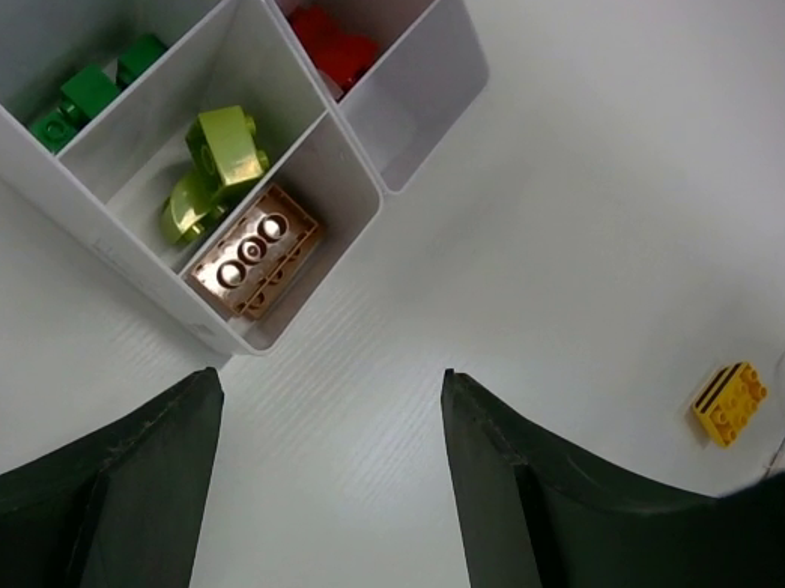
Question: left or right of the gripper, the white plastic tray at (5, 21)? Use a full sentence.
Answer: With the gripper as reference, the white plastic tray at (5, 21) sits to the left.

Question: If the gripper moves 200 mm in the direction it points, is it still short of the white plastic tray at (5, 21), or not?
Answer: no

